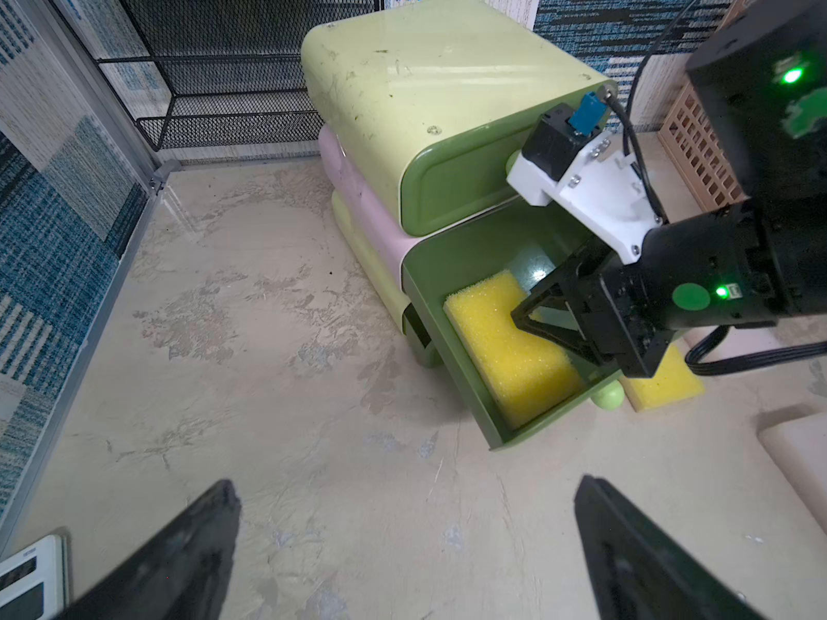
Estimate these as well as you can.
If the yellow sponge at (496, 348) is struck on the side facing toward the white timer at (8, 585), which way does it get knocked from the camera's view, left or right?
right
If a level laser beam moves downward across the image from its top, which of the yellow sponge at (496, 348) or the white timer at (8, 585) does it cross first?
the yellow sponge
If this photo were flipped vertically, which side of the yellow sponge at (496, 348) would the white timer at (8, 585) appear on, left or right?
left
